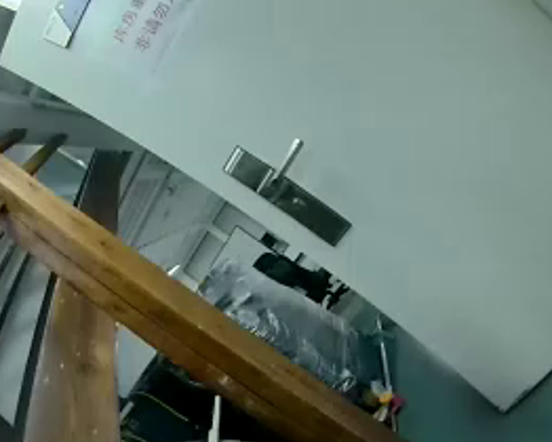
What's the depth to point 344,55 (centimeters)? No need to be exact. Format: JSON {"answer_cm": 75}
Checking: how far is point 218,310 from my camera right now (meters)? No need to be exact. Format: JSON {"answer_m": 0.93}
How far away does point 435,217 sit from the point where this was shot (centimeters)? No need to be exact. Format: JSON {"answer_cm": 79}
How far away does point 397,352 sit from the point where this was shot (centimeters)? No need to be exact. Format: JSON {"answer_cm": 163}
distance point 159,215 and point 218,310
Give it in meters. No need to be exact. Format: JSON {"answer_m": 3.82}
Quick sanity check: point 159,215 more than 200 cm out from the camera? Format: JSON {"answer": true}
